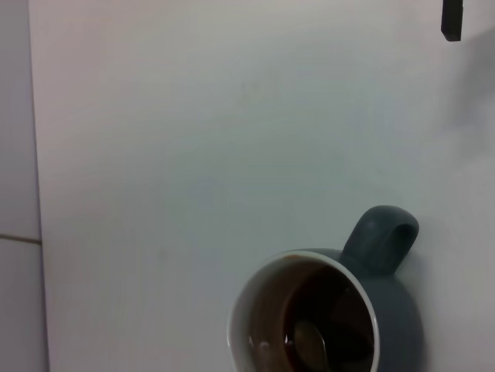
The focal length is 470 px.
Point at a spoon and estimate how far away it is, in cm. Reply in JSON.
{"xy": [308, 339], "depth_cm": 29.3}
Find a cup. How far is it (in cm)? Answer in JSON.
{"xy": [382, 238], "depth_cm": 23.4}
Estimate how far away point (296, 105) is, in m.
0.347
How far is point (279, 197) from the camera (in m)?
0.338
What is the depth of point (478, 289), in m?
0.263
